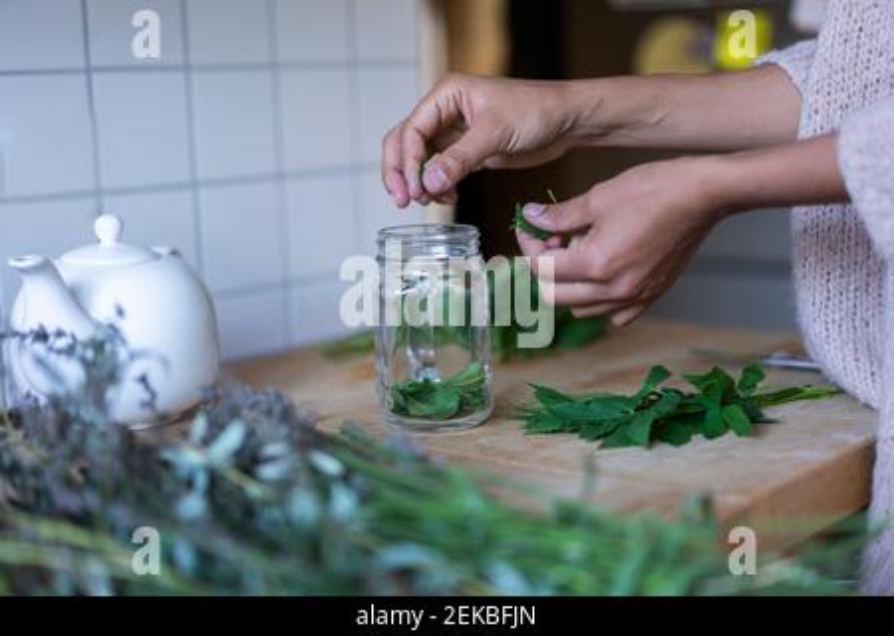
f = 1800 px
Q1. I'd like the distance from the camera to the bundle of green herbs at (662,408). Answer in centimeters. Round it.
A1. 115

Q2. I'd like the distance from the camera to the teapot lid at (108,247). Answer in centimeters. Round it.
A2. 120

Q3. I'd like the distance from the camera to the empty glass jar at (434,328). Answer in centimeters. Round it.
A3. 123

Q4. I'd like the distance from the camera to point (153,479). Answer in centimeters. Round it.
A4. 97

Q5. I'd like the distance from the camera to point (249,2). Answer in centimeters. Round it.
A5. 146

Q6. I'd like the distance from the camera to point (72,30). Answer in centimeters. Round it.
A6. 133

